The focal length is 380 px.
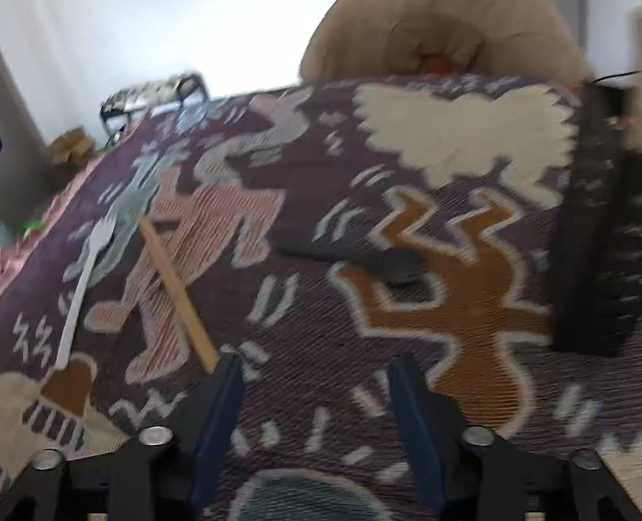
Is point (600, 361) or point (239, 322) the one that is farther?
point (239, 322)

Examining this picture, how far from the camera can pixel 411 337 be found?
0.20m

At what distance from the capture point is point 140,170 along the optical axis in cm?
41.7

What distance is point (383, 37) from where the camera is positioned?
1.996ft

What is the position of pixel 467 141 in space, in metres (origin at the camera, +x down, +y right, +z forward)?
(-0.108, 0.133, 0.320)

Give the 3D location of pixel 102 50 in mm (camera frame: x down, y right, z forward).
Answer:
(-1190, -1218, 1663)

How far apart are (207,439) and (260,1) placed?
5.870 feet

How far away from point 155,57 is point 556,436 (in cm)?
215.2

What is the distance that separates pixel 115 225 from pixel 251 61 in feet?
5.21

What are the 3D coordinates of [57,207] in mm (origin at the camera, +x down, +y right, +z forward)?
(-70, -338, 408)

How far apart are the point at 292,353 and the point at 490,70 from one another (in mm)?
565

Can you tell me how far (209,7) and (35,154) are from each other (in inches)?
62.08

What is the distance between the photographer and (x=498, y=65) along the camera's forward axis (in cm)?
50.9

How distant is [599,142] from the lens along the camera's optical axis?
0.12 m

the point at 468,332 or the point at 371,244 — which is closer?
the point at 468,332

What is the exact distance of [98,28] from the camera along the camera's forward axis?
61.65 inches

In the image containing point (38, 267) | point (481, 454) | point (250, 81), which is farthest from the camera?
point (250, 81)

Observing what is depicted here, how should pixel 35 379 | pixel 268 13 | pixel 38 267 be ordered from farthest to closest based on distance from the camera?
pixel 268 13, pixel 38 267, pixel 35 379

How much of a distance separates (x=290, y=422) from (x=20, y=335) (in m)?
0.26

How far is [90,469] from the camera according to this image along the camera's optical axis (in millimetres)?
60

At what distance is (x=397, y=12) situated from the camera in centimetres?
57.9

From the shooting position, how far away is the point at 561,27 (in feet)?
1.37

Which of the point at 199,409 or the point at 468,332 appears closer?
the point at 199,409
